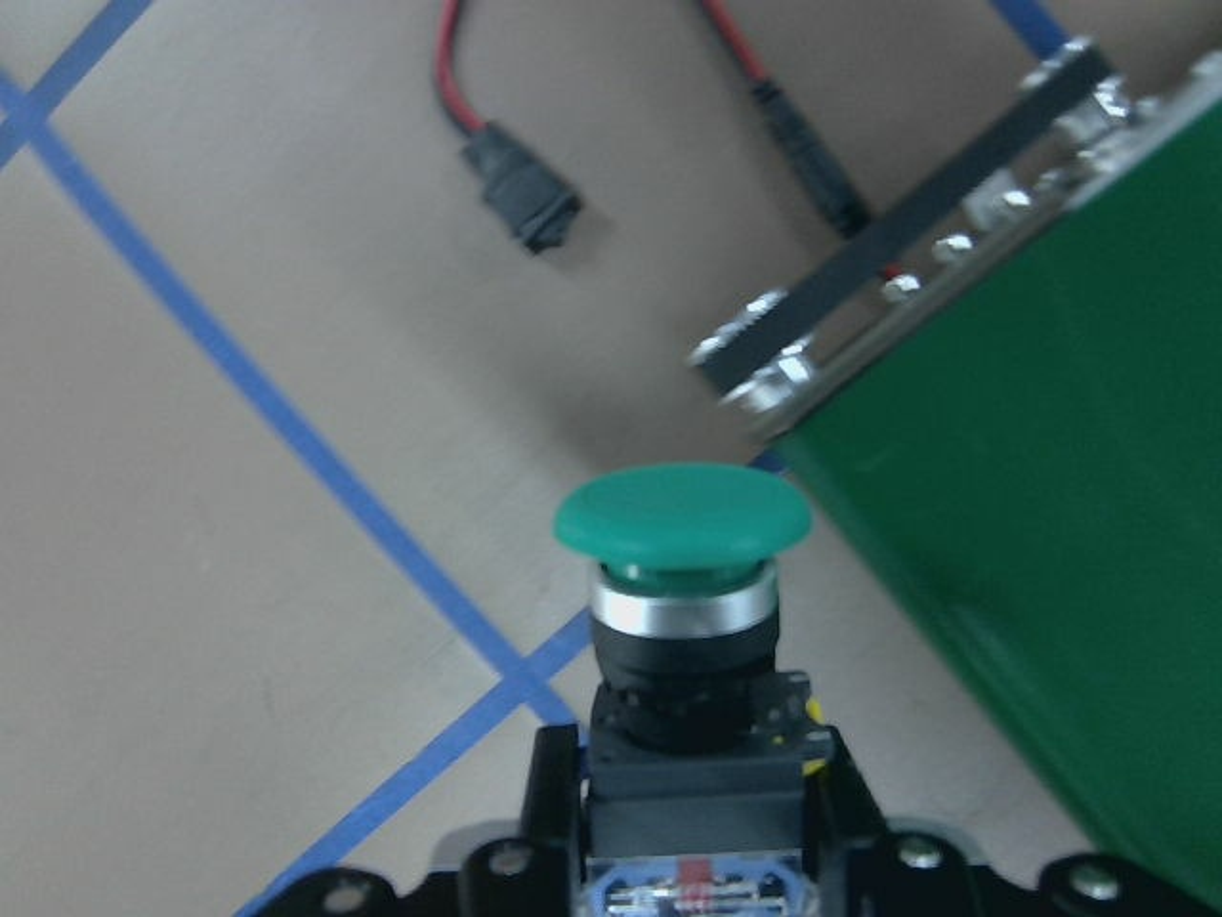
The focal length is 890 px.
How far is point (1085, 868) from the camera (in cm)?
10.4
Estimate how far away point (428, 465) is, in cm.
28.1
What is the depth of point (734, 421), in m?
0.270
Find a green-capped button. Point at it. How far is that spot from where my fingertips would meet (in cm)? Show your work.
Where the fingertips would meet: at (685, 779), depth ≈ 16.0 cm
Green-capped button: at (669, 526), depth ≈ 13.7 cm
Ahead = object depth - fingertip depth = 13.7 - 16.0 = -2.3 cm
Right of the fingertips ≈ -0.4 cm
Down from the fingertips ≈ -4.8 cm
Straight-line distance = sqrt(ahead^2 + right^2 + down^2) = sqrt((-2.3)^2 + (-0.4)^2 + (-4.8)^2) = 5.3 cm
